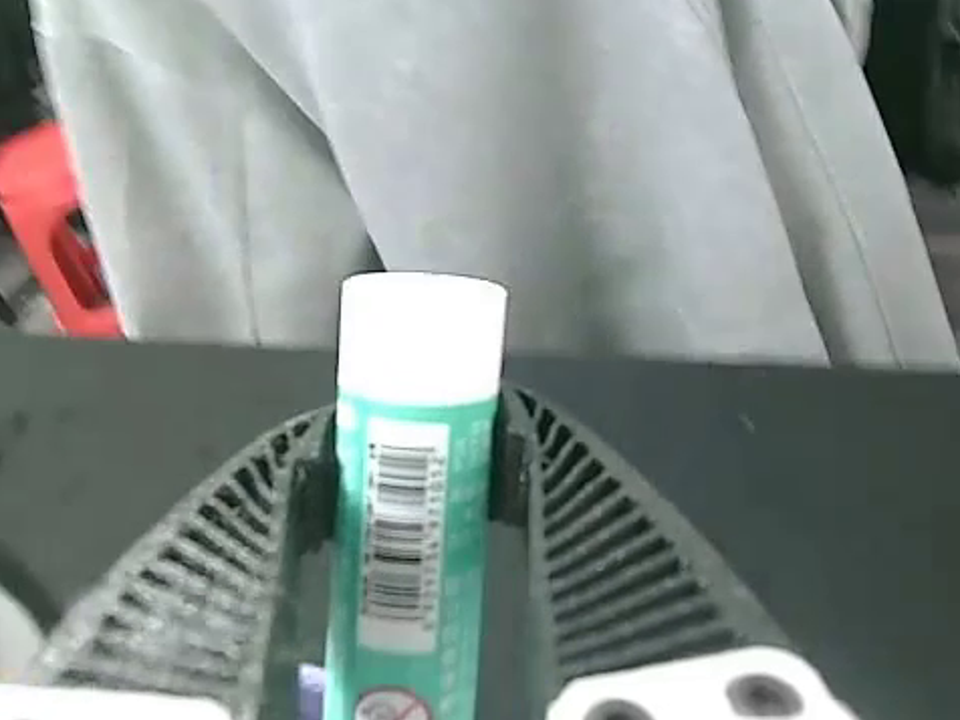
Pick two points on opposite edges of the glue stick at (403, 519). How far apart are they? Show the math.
Physical size ≈ 2.1 cm
Edge pixels: (338, 515), (487, 525)
Size in pixels = √((487 − 338)² + (525 − 515)²) = 149 px
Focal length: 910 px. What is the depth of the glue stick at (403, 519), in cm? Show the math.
Depth = focal length × physical size ÷ size in pixels = 910 × 2.1 ÷ 149 = 12.8 cm
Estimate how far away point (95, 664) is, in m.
0.09
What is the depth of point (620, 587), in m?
0.09
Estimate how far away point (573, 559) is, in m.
0.10
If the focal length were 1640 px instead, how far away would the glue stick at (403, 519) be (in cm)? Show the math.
Depth = focal length × physical size ÷ size in pixels = 1640 × 2.1 ÷ 149 = 23.1 cm
